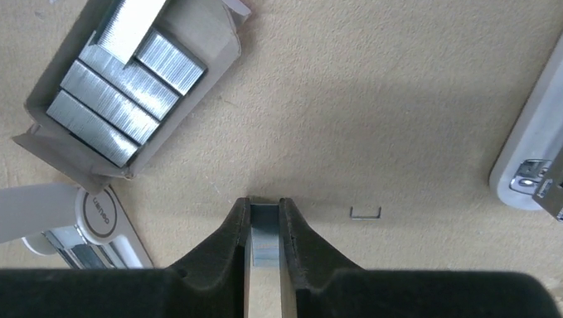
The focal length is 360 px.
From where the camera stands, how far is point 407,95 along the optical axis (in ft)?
0.44

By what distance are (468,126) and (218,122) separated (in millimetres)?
96

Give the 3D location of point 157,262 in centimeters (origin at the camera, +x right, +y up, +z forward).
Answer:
(-6.0, -5.0, 17.0)

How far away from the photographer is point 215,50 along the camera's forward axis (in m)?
0.13

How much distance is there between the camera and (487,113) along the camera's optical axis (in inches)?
5.40

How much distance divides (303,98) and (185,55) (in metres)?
0.04

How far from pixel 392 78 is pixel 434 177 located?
4.7 centimetres

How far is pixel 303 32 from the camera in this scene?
124mm

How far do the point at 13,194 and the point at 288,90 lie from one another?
0.311 feet

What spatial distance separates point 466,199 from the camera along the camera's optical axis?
6.08 inches

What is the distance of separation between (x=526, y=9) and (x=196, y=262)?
0.427 feet

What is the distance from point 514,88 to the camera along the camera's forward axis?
13.3 cm

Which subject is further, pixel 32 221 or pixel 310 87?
pixel 310 87

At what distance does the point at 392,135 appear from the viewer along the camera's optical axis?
5.56 inches

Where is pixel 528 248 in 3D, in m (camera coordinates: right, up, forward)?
(0.113, -0.041, 0.167)

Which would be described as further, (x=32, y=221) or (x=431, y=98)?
(x=431, y=98)

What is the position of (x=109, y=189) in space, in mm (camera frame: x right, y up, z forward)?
(-73, -13, 149)

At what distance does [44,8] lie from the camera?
120mm

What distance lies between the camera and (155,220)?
159 millimetres

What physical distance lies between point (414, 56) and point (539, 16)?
0.04m
